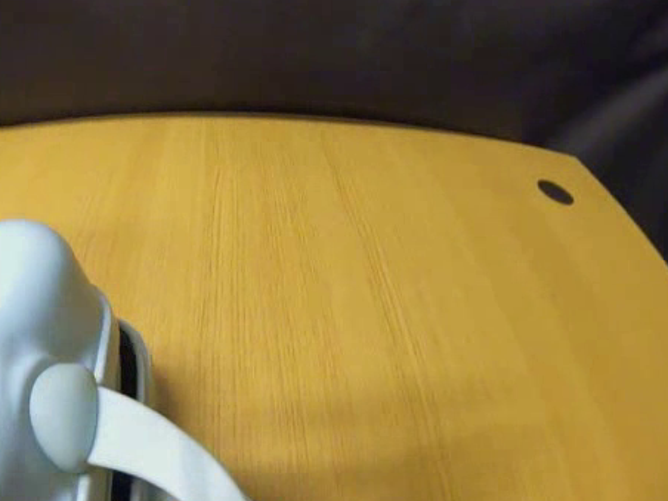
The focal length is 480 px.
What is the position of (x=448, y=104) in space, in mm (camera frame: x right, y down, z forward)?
(164, -240, 634)

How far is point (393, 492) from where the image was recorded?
0.245m

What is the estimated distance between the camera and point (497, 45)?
572mm

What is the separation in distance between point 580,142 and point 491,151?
16.4 centimetres

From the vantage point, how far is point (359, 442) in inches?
10.60

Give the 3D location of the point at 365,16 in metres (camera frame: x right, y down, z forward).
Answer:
(0.051, -0.339, 0.533)

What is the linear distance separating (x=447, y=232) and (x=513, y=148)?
1.002ft

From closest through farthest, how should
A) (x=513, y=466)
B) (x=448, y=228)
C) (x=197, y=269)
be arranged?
(x=513, y=466) → (x=197, y=269) → (x=448, y=228)

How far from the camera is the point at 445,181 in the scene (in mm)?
540

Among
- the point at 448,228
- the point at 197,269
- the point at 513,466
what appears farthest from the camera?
the point at 448,228

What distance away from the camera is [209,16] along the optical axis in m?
0.492

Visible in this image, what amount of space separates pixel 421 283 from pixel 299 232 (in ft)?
0.384

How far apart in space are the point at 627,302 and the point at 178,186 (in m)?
0.486

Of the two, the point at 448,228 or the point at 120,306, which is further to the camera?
the point at 448,228

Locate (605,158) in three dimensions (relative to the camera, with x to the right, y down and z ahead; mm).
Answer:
(413, -181, 631)

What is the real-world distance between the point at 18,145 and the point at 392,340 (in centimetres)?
50.8

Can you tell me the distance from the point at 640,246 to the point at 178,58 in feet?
2.104

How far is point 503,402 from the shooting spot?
12.36 inches

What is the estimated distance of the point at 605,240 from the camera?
20.83 inches

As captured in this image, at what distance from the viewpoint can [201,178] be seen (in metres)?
0.465

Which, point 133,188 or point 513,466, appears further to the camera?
point 133,188

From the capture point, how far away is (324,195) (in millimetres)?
471

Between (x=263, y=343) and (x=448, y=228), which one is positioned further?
(x=448, y=228)
